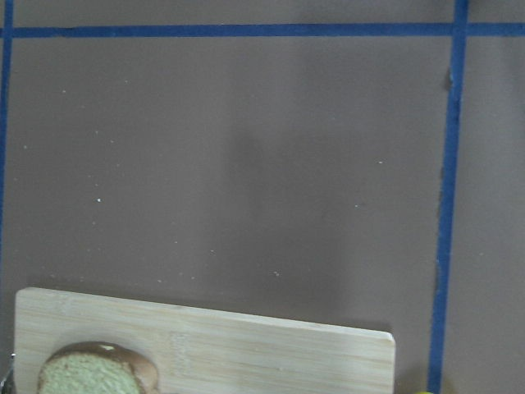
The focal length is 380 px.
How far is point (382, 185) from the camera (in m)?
0.302
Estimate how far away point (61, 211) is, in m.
0.357
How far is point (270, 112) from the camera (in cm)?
31.7
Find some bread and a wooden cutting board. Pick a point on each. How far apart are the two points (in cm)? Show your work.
Bread: at (84, 367), depth: about 32.1 cm
Wooden cutting board: at (205, 350), depth: about 31.7 cm
Offset in the image plane: about 10.4 cm
Depth offset = 32.1 - 31.7 = 0.4 cm
Total distance = sqrt(offset in the image plane^2 + depth offset^2) = sqrt(10.4^2 + 0.4^2) = 10.4 cm
